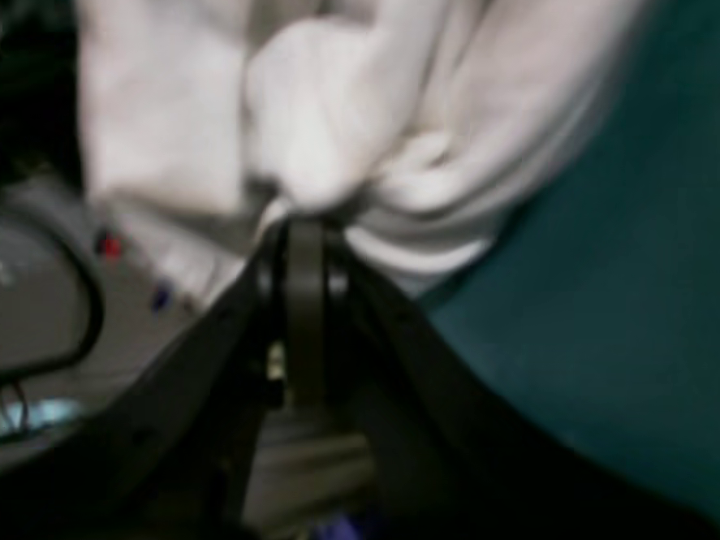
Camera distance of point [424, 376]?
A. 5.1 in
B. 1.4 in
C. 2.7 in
C
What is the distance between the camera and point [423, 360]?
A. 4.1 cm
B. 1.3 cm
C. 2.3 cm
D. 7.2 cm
D
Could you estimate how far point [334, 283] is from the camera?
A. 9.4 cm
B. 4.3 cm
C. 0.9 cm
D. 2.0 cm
A
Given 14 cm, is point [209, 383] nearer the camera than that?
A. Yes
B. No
A
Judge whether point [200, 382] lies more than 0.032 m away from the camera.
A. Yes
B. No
A
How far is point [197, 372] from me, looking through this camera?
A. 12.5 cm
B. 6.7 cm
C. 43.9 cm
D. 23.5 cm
B
